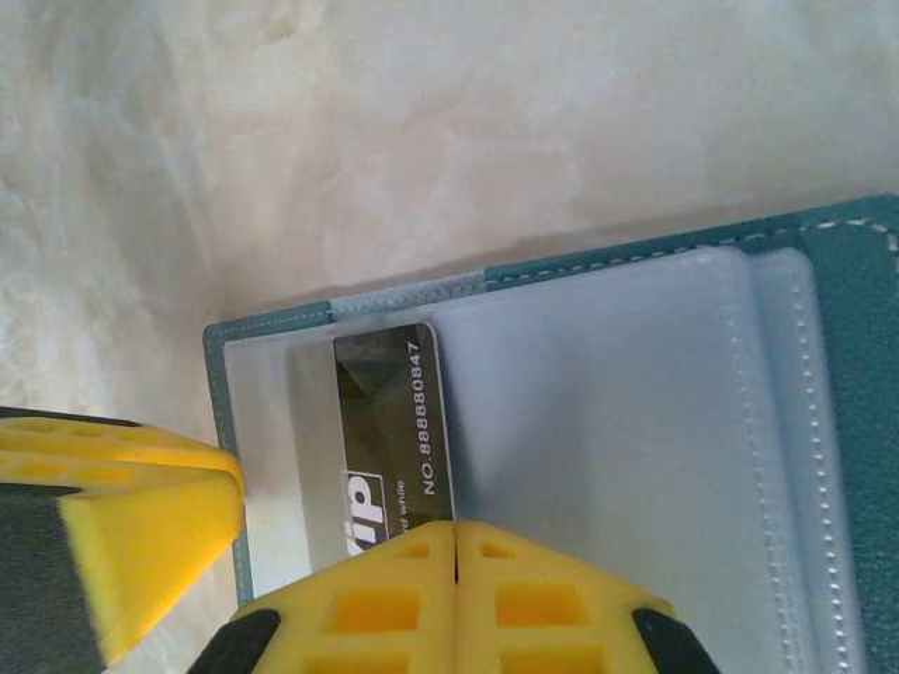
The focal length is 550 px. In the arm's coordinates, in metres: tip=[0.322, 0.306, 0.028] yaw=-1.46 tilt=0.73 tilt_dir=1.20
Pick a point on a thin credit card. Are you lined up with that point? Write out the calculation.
Thin credit card: pixel (398, 483)
Where the gripper would land, going straight down: (496, 523)
Error right in the image ≈ -0.023 m
Error up in the image ≈ 0.004 m
Image right, in the arm's axes = (cos(yaw), sin(yaw)) = (cos(-1.46), sin(-1.46)) = (0.111, -0.994)
Image up, in the arm's axes = (-sin(yaw), cos(yaw)) = (0.994, 0.111)
Move = error right × image right + error up × image up = -0.023 × (0.111, -0.994) + 0.004 × (0.994, 0.111) = (0.001, 0.023) m
Target = tip + move = (0.322, 0.306) + (0.001, 0.023) = (0.323, 0.329) m
Distance to move = √(0.001² + 0.023²) = 0.023 m
Lined up (within 0.02 m)? 0.023 ≥ 0.02, so no
